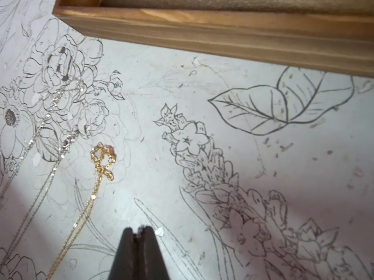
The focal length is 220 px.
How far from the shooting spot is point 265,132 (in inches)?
5.14

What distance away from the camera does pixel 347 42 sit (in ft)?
0.31

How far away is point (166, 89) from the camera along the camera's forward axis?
5.93 inches

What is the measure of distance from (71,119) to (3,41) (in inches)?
6.58

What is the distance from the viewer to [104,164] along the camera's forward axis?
161 mm

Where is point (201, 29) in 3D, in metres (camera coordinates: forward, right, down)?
(0.110, 0.007, -0.051)

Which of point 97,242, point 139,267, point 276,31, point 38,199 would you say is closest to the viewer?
point 139,267

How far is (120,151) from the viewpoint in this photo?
0.16 metres

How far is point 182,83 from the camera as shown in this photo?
14.7 centimetres

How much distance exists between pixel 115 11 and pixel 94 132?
8.5 centimetres

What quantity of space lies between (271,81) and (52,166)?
0.17 m

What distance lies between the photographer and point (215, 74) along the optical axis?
0.14 metres

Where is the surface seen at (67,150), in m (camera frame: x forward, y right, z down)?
(0.173, -0.100, 0.008)

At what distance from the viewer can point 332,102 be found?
12.3 cm

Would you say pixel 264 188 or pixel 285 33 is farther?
pixel 264 188

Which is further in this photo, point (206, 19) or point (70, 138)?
point (70, 138)

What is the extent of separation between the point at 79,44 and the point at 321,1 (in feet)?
0.57

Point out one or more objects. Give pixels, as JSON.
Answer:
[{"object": "gold chain", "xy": [102, 158]}]
